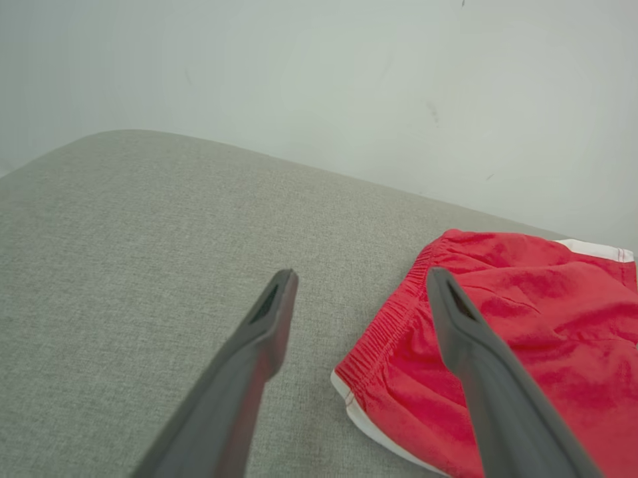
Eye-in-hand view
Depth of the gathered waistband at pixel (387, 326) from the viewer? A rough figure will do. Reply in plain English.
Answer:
The camera is separated from the gathered waistband at pixel (387, 326) by 17 centimeters.
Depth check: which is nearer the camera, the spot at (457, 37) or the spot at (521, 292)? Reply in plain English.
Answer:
Between the spot at (457, 37) and the spot at (521, 292), the one closer to the camera is the spot at (521, 292).
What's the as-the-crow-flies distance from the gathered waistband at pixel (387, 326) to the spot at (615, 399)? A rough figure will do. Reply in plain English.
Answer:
Going straight from the gathered waistband at pixel (387, 326) to the spot at (615, 399) covers 17 centimeters.
